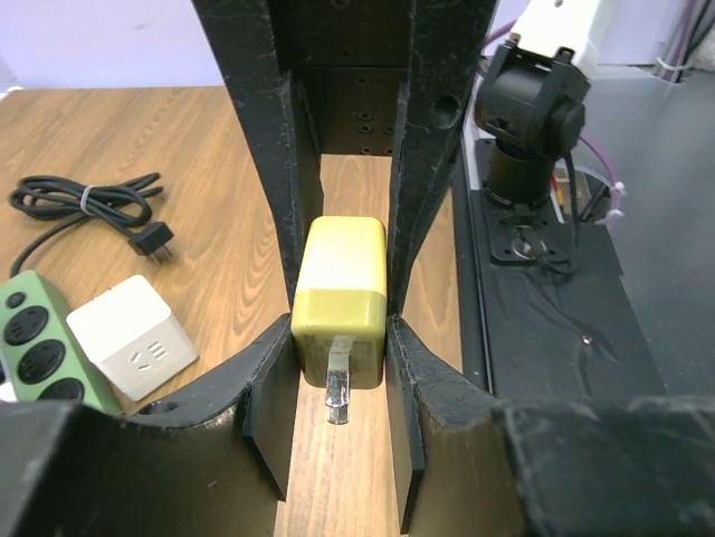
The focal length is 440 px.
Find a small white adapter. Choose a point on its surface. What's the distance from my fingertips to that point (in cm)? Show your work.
Where the fingertips would meet: at (343, 322), depth ≈ 14.9 cm
Small white adapter: at (127, 330), depth ≈ 30.6 cm
Ahead = object depth - fingertip depth = 30.6 - 14.9 = 15.7 cm
Right of the fingertips ≈ -15.8 cm
Down from the fingertips ≈ 2.3 cm
Straight-line distance = sqrt(ahead^2 + right^2 + down^2) = sqrt(15.7^2 + (-15.8)^2 + 2.3^2) = 22.4 cm
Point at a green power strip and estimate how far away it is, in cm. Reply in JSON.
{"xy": [48, 366], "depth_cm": 32.3}
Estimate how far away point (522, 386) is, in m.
0.322
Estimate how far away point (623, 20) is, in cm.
58.0
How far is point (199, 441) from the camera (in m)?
0.056
